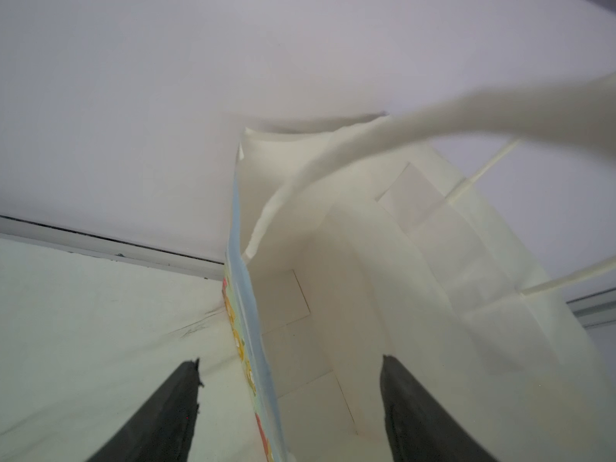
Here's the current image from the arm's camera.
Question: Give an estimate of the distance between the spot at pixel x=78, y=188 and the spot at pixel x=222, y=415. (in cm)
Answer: Around 28.4cm

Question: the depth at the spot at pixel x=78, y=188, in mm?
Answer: Around 263mm

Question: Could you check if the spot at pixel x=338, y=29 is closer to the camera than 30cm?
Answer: Yes

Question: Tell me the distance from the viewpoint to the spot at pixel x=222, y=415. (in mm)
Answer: Around 289mm

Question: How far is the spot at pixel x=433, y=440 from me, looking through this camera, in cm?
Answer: Around 6.5cm

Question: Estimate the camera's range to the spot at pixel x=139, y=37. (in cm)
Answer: Around 14.9cm

